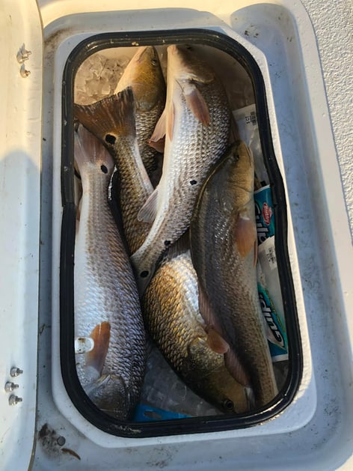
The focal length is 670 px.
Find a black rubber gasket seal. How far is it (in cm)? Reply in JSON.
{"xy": [69, 241], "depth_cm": 105.0}
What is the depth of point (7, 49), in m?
1.038
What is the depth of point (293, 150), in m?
1.159
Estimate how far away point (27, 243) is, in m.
1.006
